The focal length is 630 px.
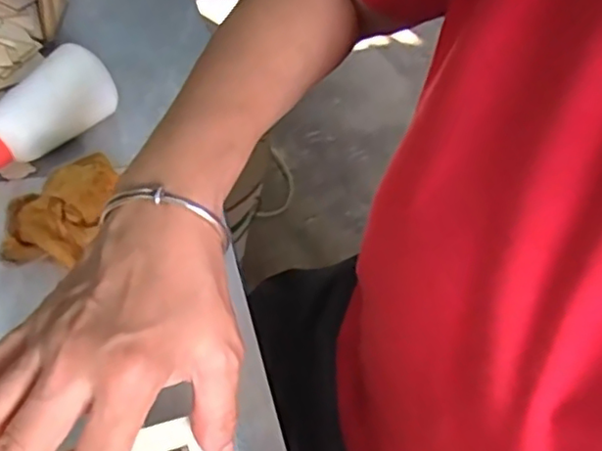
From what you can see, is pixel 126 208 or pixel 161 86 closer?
pixel 126 208

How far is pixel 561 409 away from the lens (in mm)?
207

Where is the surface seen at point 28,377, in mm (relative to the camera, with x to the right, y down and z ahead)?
(-109, 61, 243)

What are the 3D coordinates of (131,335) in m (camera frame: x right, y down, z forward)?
(-0.065, 0.042, 0.234)

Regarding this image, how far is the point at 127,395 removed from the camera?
230 millimetres

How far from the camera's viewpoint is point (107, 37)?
613 millimetres

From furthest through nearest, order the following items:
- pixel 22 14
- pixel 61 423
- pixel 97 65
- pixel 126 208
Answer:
pixel 22 14, pixel 97 65, pixel 126 208, pixel 61 423

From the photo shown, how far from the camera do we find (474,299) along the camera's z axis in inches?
9.06

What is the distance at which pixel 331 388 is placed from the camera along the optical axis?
412 mm

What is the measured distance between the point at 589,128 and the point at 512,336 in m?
0.072

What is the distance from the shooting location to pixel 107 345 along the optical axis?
0.231 m

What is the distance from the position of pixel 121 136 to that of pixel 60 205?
0.132 metres

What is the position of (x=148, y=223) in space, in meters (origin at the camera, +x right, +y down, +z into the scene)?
(-0.064, -0.001, 0.255)

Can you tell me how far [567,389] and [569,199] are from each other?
0.199ft

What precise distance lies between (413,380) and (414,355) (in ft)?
0.037

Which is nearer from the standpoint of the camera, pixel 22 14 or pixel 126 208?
pixel 126 208

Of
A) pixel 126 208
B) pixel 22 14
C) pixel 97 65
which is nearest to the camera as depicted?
pixel 126 208

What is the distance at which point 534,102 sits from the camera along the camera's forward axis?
0.728 feet

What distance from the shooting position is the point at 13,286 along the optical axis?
40.4 centimetres

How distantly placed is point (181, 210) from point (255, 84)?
7.9 centimetres

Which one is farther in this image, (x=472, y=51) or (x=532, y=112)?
(x=472, y=51)

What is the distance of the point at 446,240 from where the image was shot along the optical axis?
0.242 meters

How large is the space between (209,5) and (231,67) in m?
1.688
